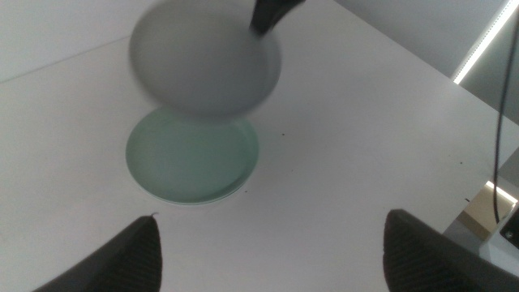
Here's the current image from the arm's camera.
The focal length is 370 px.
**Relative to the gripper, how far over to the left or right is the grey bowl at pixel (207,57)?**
6.2 cm left

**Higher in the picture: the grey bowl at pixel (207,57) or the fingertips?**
The grey bowl at pixel (207,57)

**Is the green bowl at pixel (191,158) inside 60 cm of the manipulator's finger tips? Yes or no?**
Yes

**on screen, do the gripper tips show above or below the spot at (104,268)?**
Above

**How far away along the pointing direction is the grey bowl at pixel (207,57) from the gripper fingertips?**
Roughly 32.5 cm

